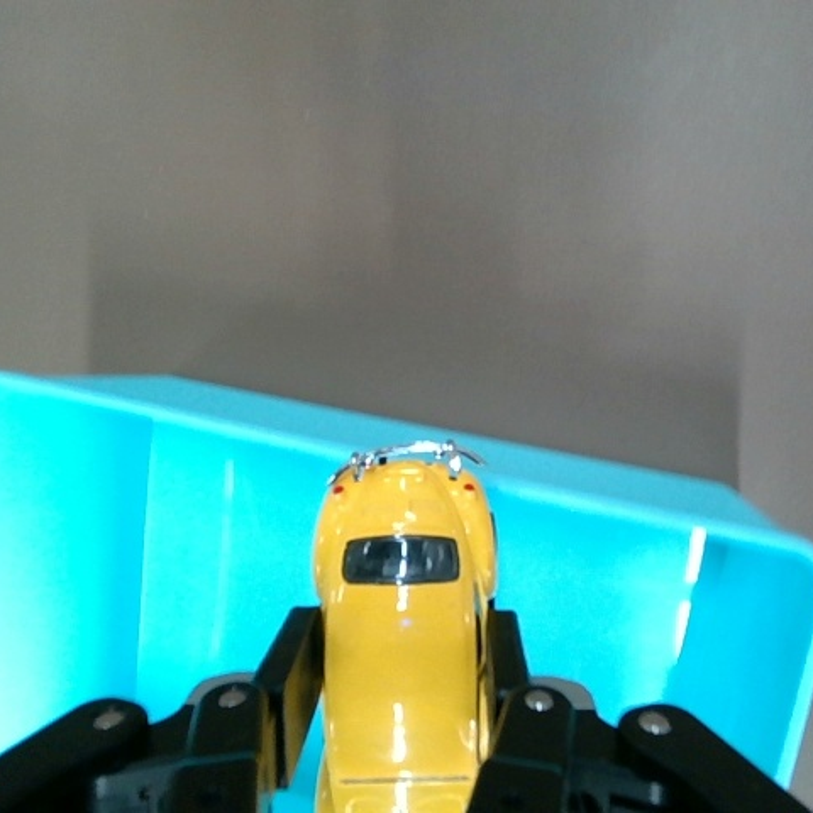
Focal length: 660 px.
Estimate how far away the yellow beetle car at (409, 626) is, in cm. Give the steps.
True size ≈ 4.1 cm
Edges: (323, 627), (497, 626)
Apparent size = √((497 - 323)² + (627 - 626)²) = 174 px
Distance = focal length × true size / apparent size = 660 × 4.1 / 174 = 15.6 cm
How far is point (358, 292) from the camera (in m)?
0.321
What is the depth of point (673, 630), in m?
0.304
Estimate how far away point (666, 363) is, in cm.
28.9
